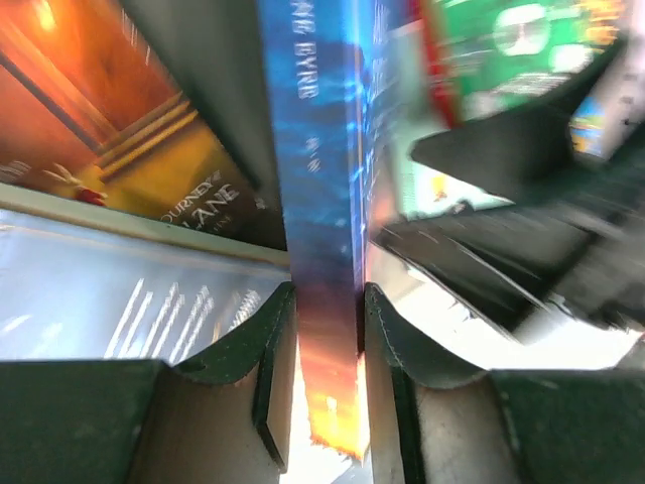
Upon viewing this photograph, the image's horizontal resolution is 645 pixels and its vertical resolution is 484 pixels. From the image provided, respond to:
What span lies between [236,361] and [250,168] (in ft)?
0.516

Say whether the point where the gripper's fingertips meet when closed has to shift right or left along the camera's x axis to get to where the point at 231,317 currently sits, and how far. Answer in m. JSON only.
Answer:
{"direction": "left", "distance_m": 0.055}

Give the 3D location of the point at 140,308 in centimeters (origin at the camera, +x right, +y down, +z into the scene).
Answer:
(-8.8, 3.1, 18.4)

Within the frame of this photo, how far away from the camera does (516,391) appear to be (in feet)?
0.106

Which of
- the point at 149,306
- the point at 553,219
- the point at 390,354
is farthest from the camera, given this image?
the point at 149,306

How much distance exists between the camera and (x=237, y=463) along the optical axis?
0.062 meters

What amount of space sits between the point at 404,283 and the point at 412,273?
0.038 feet

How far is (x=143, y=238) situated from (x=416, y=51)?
20.2 centimetres

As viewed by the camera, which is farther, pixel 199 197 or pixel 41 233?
pixel 199 197

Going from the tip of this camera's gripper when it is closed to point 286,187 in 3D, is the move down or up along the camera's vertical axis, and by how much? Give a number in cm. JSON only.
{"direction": "up", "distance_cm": 3.5}

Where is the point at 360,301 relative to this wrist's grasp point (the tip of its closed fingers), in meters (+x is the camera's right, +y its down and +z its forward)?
(0.010, 0.001, -0.016)

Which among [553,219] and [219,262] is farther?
[219,262]

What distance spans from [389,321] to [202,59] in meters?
0.162

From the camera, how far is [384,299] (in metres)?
0.123

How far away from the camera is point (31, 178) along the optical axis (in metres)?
0.158

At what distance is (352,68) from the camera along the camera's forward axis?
0.093 metres

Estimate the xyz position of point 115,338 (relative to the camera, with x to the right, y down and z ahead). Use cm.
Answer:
(-10.0, 4.5, 18.3)

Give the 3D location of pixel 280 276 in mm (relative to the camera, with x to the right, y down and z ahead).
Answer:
(-27, 19, 225)

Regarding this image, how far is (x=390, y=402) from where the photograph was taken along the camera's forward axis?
6.4 centimetres

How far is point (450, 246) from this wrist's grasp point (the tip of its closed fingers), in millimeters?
58

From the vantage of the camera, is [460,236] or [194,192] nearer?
[460,236]

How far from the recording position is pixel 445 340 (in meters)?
0.427

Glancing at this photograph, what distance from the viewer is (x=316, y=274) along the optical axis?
0.127 meters

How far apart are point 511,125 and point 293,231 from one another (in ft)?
0.543

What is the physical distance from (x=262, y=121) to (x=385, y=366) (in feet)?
0.589

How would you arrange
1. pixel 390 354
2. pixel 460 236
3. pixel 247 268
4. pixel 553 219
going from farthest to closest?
pixel 247 268, pixel 460 236, pixel 553 219, pixel 390 354

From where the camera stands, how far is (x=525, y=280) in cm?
16.0
